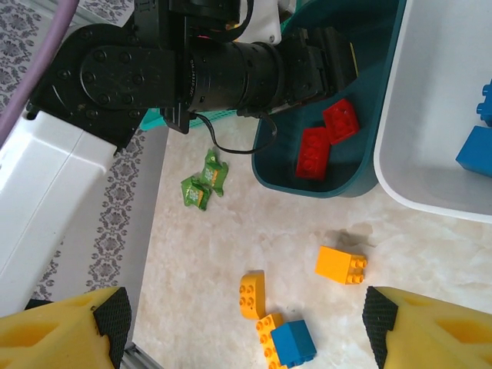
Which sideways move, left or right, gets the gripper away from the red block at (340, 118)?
Left
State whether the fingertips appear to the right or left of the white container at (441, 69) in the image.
Left
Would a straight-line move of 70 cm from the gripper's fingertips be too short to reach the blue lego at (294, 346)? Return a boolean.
False
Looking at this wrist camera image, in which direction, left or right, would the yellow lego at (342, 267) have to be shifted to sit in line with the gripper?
Left
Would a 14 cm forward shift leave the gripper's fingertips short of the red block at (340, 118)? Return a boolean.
True
